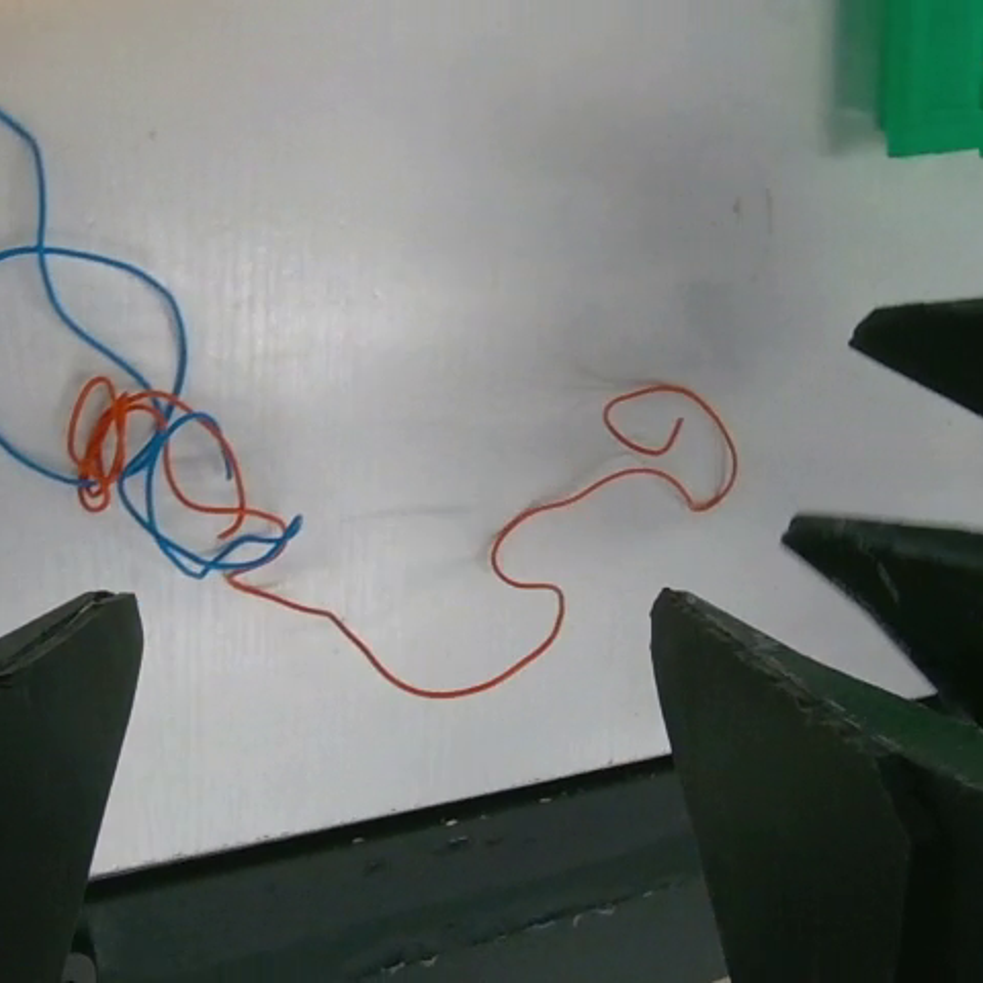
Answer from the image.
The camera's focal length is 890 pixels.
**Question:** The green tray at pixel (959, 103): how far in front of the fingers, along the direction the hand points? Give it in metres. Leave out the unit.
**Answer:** 0.231

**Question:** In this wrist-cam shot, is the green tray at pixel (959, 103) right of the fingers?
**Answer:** yes

